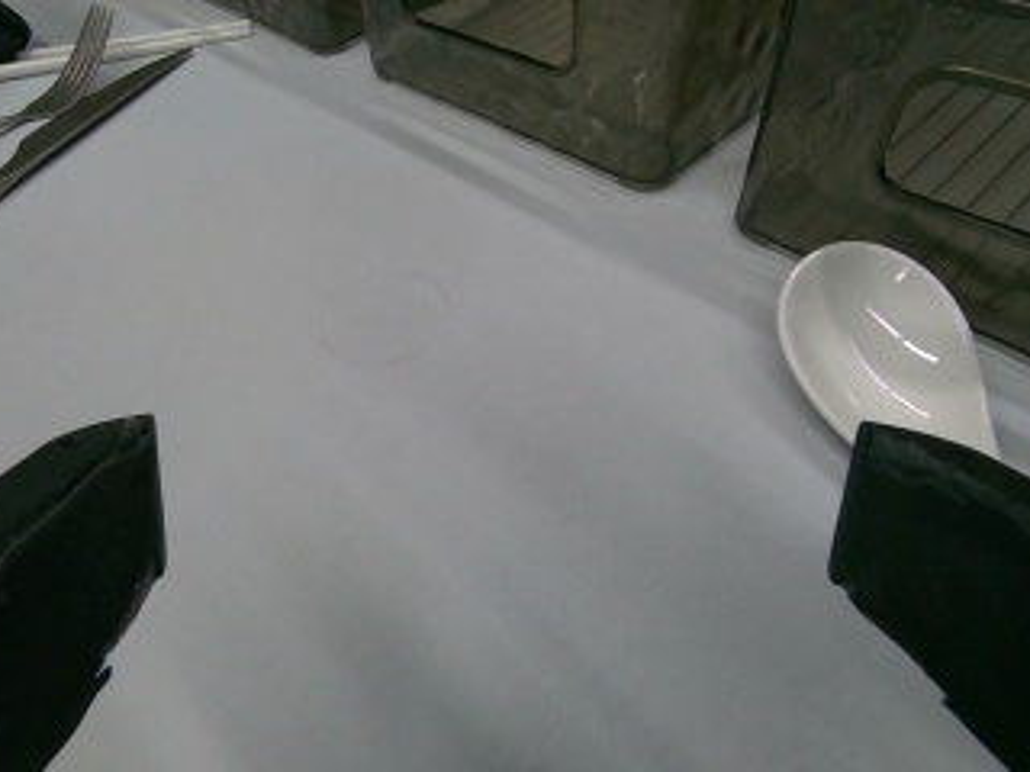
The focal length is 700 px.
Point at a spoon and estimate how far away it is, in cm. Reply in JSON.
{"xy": [877, 342], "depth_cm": 16.6}
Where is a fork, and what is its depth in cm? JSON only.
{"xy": [65, 88], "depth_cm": 32.9}
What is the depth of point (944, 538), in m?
0.068
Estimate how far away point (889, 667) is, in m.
0.131
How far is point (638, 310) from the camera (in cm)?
19.8
